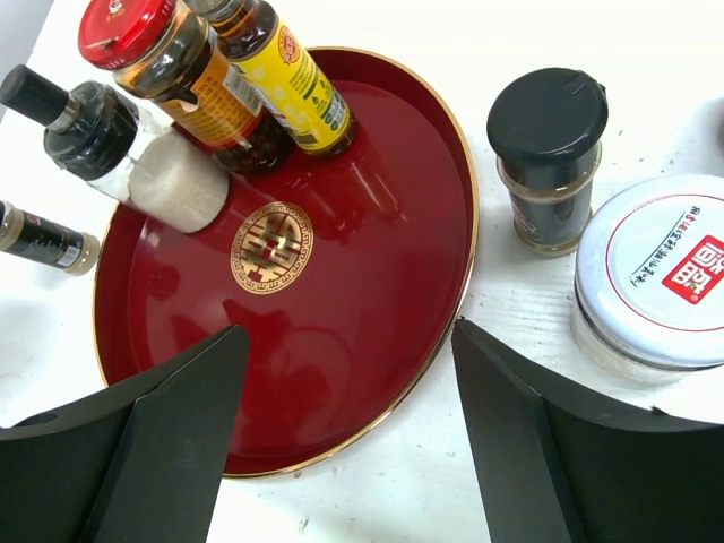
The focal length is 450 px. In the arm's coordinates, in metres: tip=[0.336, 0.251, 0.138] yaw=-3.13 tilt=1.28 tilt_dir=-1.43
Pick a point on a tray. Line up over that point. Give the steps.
Tray: pixel (347, 300)
Where the gripper would land: (430, 374)
Gap right in the image ≈ -0.054 m
Gap up in the image ≈ 0.053 m
Image right, in the arm's axes = (cos(yaw), sin(yaw)) = (cos(-3.13), sin(-3.13)) = (-1.000, -0.012)
Image up, in the arm's axes = (-sin(yaw), cos(yaw)) = (0.012, -1.000)
Move = gap right × image right + gap up × image up = -0.054 × (-1.000, -0.012) + 0.053 × (0.012, -1.000) = (0.055, -0.052) m
Target = tip + move = (0.336, 0.251) + (0.055, -0.052) = (0.391, 0.199) m
Length of the move = √(0.055² + (-0.052)²) = 0.076 m
Lined up already (within 0.02 m)? 0.076 ≥ 0.02, so no
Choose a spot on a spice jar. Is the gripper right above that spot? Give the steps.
Spice jar: pixel (549, 118)
Where the gripper would land: (430, 374)
Gap right in the image ≈ 0.074 m
Gap up in the image ≈ 0.071 m
Image right, in the arm's axes = (cos(yaw), sin(yaw)) = (cos(-3.13), sin(-3.13)) = (-1.000, -0.012)
Image up, in the arm's axes = (-sin(yaw), cos(yaw)) = (0.012, -1.000)
Move = gap right × image right + gap up × image up = 0.074 × (-1.000, -0.012) + 0.071 × (0.012, -1.000) = (-0.073, -0.072) m
Target = tip + move = (0.336, 0.251) + (-0.073, -0.072) = (0.263, 0.179) m
Length of the move = √((-0.073)² + (-0.072)²) = 0.103 m
Lined up (within 0.02 m)? 0.103 ≥ 0.02, so no
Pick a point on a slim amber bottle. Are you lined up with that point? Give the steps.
Slim amber bottle: pixel (257, 42)
Where the gripper would land: (430, 374)
Gap right in the image ≈ -0.052 m
Gap up in the image ≈ 0.160 m
Image right, in the arm's axes = (cos(yaw), sin(yaw)) = (cos(-3.13), sin(-3.13)) = (-1.000, -0.012)
Image up, in the arm's axes = (-sin(yaw), cos(yaw)) = (0.012, -1.000)
Move = gap right × image right + gap up × image up = -0.052 × (-1.000, -0.012) + 0.160 × (0.012, -1.000) = (0.054, -0.159) m
Target = tip + move = (0.336, 0.251) + (0.054, -0.159) = (0.390, 0.092) m
Length of the move = √(0.054² + (-0.159)²) = 0.168 m
Lined up (within 0.02 m)? 0.168 ≥ 0.02, so no
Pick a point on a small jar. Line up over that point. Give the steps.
Small jar: pixel (34, 238)
Where the gripper would land: (430, 374)
Gap right in the image ≈ -0.308 m
Gap up in the image ≈ 0.127 m
Image right, in the arm's axes = (cos(yaw), sin(yaw)) = (cos(-3.13), sin(-3.13)) = (-1.000, -0.012)
Image up, in the arm's axes = (-sin(yaw), cos(yaw)) = (0.012, -1.000)
Move = gap right × image right + gap up × image up = -0.308 × (-1.000, -0.012) + 0.127 × (0.012, -1.000) = (0.310, -0.123) m
Target = tip + move = (0.336, 0.251) + (0.310, -0.123) = (0.646, 0.128) m
Length of the move = √(0.310² + (-0.123)²) = 0.334 m
Lined up already (within 0.02 m)? 0.334 ≥ 0.02, so no
